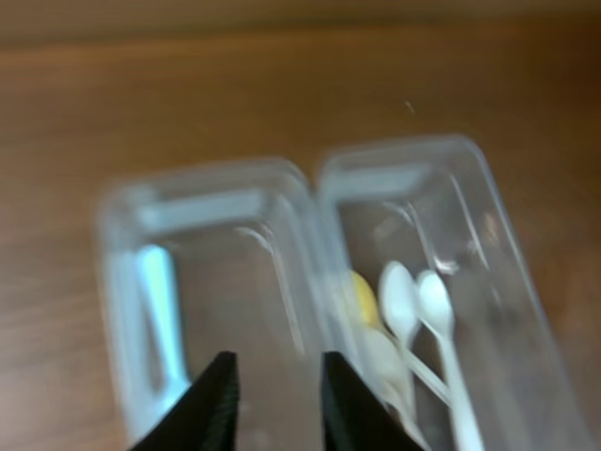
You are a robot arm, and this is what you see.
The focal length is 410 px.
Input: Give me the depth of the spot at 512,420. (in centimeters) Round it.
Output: The camera is 35 centimeters from the spot at 512,420.
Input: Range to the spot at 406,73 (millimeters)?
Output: About 440 millimeters from the camera.
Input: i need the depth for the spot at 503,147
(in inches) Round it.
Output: The spot at 503,147 sits about 17 inches away.
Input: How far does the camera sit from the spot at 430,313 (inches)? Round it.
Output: The depth is 14 inches.
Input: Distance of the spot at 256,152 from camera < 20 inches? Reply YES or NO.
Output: YES
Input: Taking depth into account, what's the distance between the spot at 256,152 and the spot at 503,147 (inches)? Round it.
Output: roughly 10 inches
